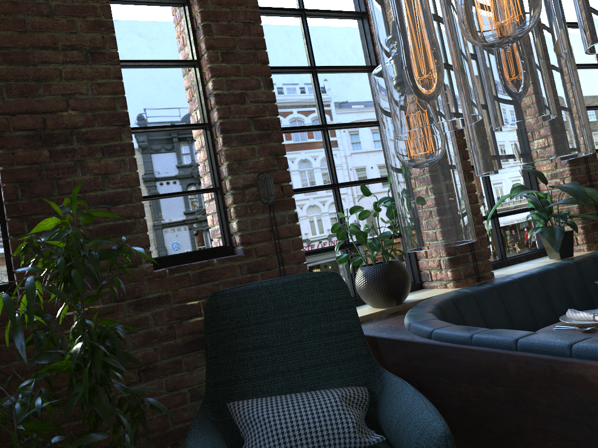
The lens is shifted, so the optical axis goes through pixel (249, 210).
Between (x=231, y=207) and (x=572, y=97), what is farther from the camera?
(x=231, y=207)

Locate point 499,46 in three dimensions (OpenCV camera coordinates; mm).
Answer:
(170, -112, 352)

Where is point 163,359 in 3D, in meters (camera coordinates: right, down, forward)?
(-0.35, 0.60, 2.08)

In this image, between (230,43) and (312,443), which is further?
(230,43)

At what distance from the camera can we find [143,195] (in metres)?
2.29

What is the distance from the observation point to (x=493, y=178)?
3.47 m

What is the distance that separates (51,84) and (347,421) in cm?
168

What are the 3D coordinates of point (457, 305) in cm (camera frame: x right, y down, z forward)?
(102, 47, 254)

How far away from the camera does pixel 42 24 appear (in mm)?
2062

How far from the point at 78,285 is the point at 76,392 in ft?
1.04

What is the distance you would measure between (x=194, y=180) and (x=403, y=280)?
3.78 ft

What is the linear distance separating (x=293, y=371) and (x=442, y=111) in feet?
5.44

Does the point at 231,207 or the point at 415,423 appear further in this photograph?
the point at 231,207

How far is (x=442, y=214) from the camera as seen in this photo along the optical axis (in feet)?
1.82

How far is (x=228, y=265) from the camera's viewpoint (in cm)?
226

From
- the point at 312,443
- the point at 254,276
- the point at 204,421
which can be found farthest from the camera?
the point at 254,276

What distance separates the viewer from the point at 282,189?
7.98ft

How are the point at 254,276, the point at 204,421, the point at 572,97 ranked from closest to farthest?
the point at 572,97, the point at 204,421, the point at 254,276

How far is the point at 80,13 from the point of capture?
7.00ft

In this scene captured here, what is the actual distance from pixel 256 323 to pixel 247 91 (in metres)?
1.08

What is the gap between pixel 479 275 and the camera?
2.91 m

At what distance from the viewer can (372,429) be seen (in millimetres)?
1976

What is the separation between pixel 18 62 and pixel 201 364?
4.63 ft
